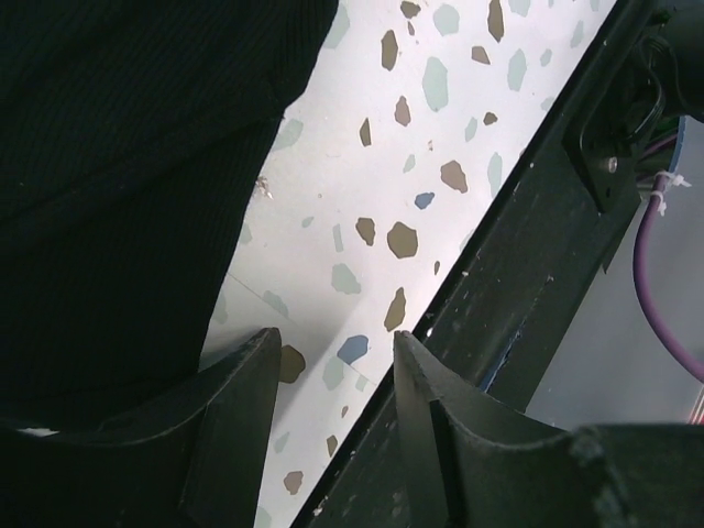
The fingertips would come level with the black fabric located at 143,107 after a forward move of 1.5 centimetres.
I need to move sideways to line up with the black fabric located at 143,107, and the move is 4.3 centimetres to the left.
